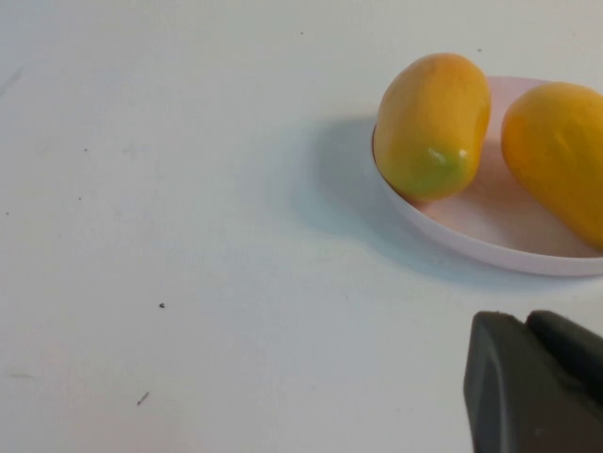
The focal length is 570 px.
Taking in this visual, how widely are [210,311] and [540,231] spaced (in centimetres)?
18.2

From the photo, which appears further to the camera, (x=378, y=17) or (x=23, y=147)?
(x=378, y=17)

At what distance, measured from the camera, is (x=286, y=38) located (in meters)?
0.513

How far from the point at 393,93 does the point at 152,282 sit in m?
0.166

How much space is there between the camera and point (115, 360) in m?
0.261

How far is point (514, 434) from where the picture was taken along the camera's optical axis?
68mm

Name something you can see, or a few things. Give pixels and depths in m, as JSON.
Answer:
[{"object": "pink plate", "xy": [490, 227], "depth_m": 0.315}]

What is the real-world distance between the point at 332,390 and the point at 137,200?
6.90 inches

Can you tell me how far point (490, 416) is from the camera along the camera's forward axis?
0.099 metres

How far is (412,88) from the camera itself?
0.306 meters

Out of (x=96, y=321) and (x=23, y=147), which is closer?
(x=96, y=321)

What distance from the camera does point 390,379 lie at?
0.249 m

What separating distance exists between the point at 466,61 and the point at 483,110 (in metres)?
0.036

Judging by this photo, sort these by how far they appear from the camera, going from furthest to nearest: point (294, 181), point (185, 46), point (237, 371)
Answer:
point (185, 46)
point (294, 181)
point (237, 371)

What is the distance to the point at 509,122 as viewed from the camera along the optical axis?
0.312 metres

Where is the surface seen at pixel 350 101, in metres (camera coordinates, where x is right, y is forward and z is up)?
(0.040, 0.426, 0.099)

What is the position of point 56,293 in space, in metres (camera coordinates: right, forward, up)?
(-0.123, 0.292, -0.031)

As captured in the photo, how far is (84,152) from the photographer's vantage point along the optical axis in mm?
388
